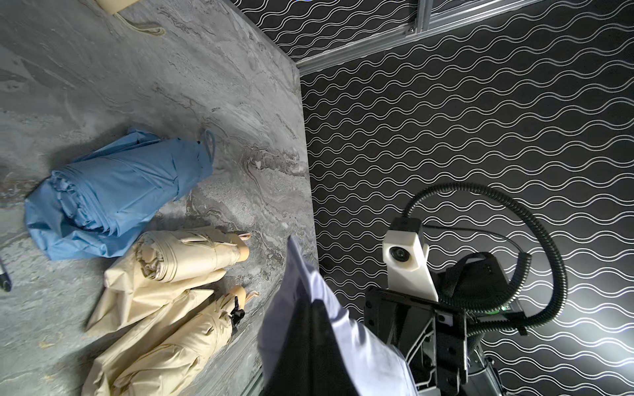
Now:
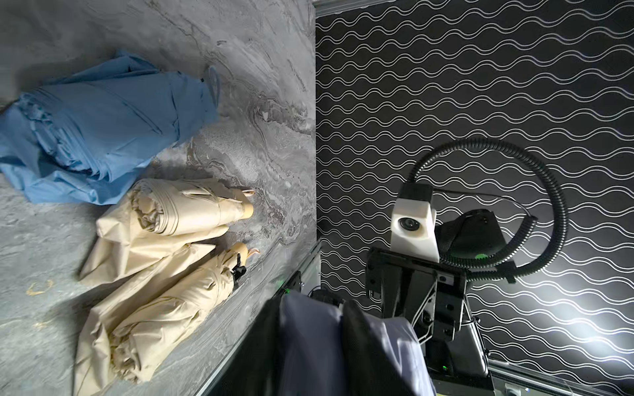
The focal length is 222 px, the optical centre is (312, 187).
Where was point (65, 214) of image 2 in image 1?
[78, 269]
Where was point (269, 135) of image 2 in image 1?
[263, 181]
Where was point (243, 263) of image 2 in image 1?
[241, 307]
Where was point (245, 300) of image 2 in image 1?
[247, 348]
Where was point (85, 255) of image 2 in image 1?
[93, 306]
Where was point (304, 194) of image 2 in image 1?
[303, 233]
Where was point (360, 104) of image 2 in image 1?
[348, 143]
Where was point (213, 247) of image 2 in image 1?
[211, 291]
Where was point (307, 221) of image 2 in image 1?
[308, 260]
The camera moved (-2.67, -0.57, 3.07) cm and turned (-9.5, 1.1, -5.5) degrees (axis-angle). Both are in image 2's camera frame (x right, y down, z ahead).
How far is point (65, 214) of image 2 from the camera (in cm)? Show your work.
Same point in image 1: (78, 269)
Lens distortion: small
With the camera's turn undone = (78, 269) rotated by (9.5, -1.1, 5.5) degrees = (73, 208)
Disparity in x = 73 - 65 = 8 px, too small to triangulate
Depth ~ 19.2 cm
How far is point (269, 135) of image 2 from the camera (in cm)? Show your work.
Same point in image 1: (263, 181)
Lens distortion: small
With the camera's turn undone = (263, 181) rotated by (9.5, -1.1, 5.5) degrees = (260, 139)
Disparity in x = 260 - 269 = -9 px, too small to triangulate
Depth ~ 47.8 cm
